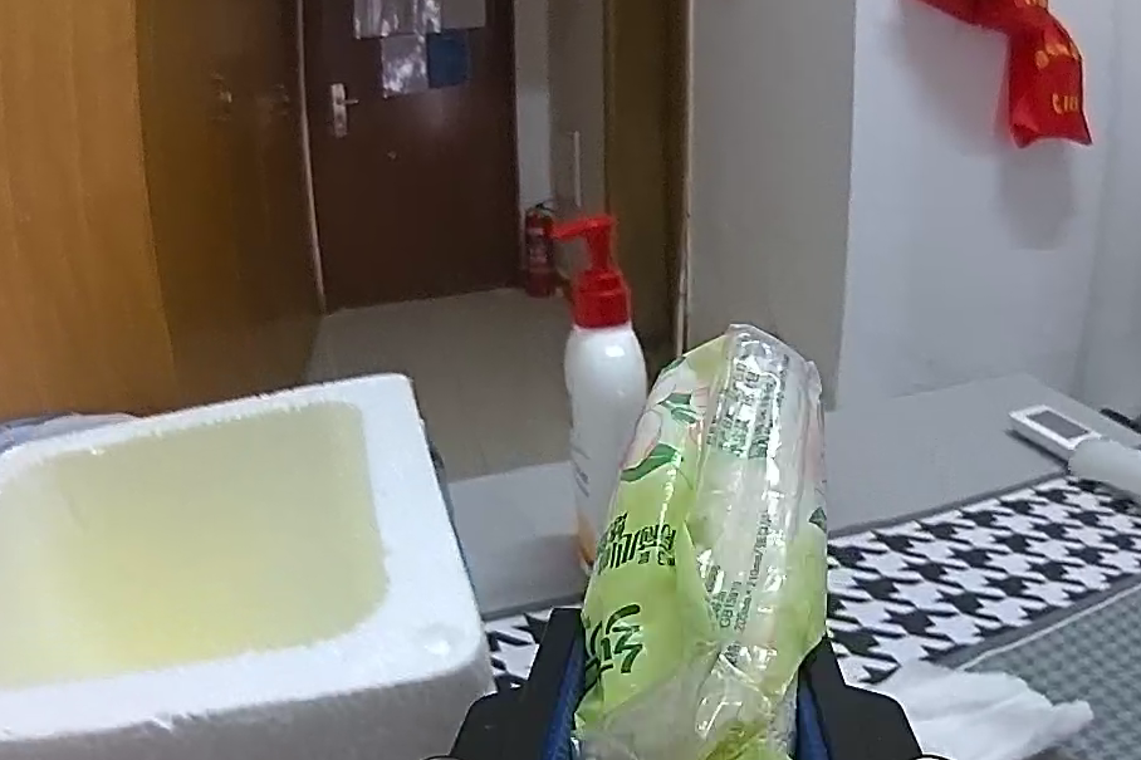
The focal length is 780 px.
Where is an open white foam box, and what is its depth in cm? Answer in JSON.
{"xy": [162, 562], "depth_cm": 24.9}
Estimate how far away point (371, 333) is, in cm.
322.7
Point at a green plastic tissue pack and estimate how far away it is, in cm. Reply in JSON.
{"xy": [709, 624], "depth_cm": 9.6}
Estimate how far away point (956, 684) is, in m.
0.30
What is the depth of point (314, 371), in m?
2.82
